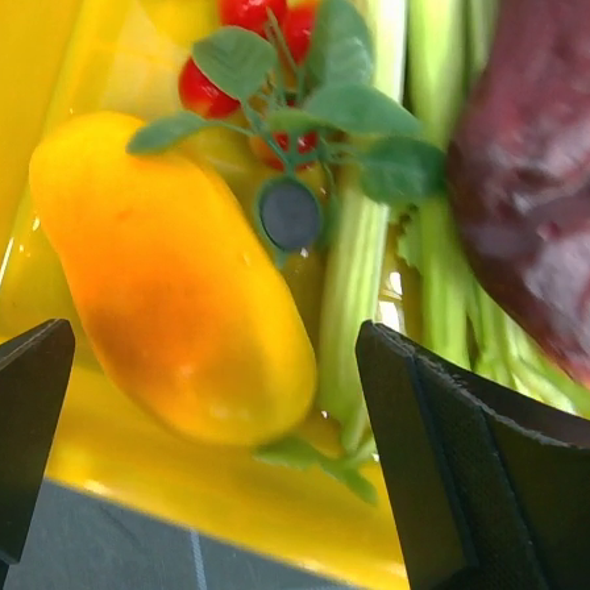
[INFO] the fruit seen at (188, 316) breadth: 55 mm
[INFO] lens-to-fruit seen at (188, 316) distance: 136 mm
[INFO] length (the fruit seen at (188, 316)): 108 mm
